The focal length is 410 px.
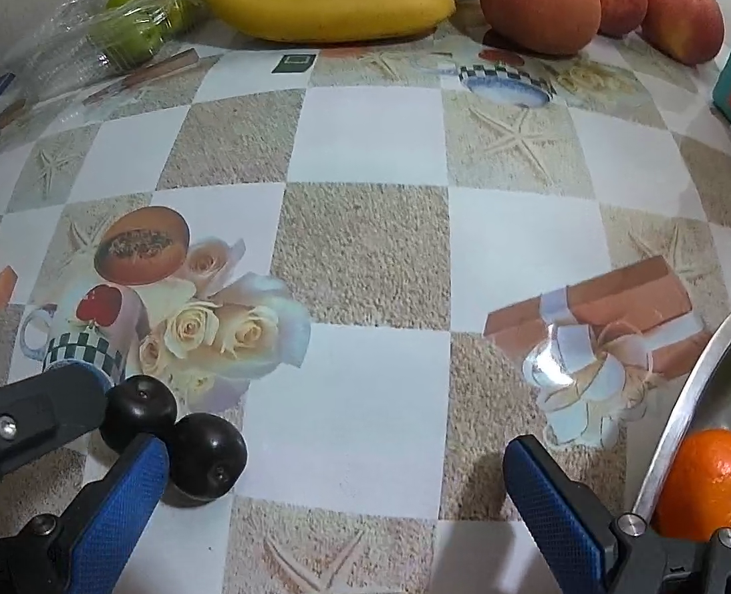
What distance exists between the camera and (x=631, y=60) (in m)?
0.203

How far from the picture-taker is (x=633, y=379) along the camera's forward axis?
0.406 feet

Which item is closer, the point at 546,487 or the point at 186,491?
the point at 546,487

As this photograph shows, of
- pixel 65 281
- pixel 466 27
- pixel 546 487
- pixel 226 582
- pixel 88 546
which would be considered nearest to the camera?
pixel 88 546

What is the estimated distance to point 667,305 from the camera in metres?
0.133

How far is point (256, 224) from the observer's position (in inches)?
6.29

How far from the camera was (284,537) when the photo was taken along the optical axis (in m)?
0.112

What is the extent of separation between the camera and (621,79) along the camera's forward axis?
19.1 centimetres

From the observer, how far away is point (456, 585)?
102mm

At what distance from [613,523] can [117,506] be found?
0.111 meters

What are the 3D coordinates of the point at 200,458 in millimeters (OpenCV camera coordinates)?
(-48, 47, 106)

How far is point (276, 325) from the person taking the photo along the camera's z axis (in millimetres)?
141

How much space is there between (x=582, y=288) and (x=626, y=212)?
0.161 ft

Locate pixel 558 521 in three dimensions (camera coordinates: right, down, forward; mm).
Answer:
(45, 50, 76)

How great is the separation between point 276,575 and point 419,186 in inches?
6.01

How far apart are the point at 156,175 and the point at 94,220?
0.132 feet

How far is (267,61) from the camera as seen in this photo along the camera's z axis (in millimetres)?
208

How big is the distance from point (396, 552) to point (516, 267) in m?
0.106

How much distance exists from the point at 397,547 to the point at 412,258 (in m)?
0.099

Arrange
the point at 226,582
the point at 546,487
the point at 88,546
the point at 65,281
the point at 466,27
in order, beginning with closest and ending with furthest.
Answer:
the point at 88,546 → the point at 546,487 → the point at 226,582 → the point at 65,281 → the point at 466,27

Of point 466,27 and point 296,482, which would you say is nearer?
point 296,482

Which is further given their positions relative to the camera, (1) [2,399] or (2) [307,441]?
(2) [307,441]

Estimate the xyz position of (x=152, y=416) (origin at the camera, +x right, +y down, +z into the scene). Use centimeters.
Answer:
(-6.6, 3.7, 11.1)
